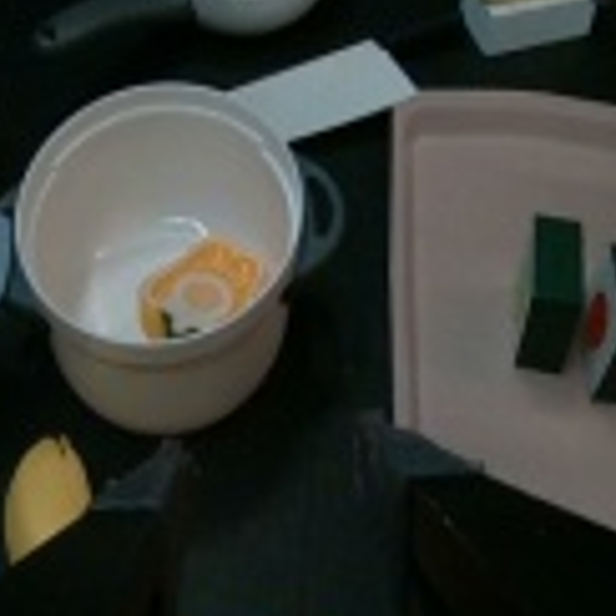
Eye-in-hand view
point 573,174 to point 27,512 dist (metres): 0.327
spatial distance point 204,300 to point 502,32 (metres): 0.252
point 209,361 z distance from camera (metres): 0.327
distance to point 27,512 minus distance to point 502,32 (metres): -0.204
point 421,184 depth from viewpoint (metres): 0.452
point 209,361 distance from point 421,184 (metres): 0.176
